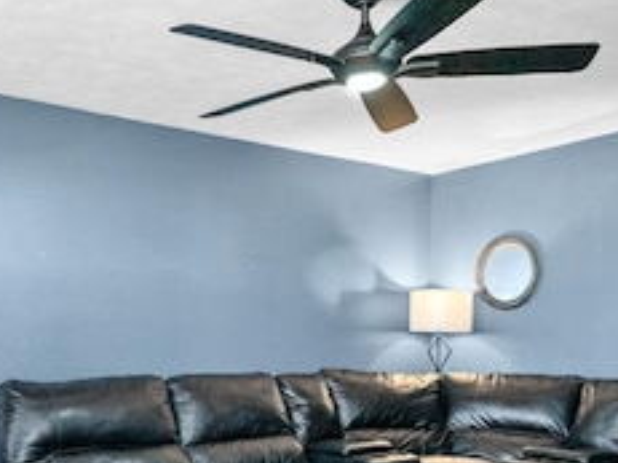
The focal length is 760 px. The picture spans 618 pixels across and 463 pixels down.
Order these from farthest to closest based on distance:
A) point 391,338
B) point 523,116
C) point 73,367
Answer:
point 391,338
point 523,116
point 73,367

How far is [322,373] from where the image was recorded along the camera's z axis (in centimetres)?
495

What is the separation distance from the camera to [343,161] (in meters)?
5.69

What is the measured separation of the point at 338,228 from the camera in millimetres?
5599

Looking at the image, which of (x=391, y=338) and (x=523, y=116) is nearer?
(x=523, y=116)

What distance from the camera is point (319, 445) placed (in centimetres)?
444

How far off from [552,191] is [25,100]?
3494 millimetres

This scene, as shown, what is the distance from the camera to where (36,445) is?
11.4 ft

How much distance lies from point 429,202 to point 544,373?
1.62m

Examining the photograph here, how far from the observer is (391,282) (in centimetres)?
590

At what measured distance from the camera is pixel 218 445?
4042 mm

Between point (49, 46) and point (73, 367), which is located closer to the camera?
point (49, 46)

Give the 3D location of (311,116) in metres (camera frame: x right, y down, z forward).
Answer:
(-0.02, -0.64, 4.62)

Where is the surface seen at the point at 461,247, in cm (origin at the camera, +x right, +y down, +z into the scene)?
(111, 16, 603)

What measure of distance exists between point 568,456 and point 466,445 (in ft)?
2.61

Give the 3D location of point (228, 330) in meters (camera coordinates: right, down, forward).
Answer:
(-0.54, 0.66, 4.87)

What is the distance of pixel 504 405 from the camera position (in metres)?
4.99

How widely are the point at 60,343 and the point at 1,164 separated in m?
1.02

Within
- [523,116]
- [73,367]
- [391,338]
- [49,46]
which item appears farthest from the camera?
[391,338]

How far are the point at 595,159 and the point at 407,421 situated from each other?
207 centimetres

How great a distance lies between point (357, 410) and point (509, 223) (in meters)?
1.84

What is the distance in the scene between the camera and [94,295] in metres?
4.23
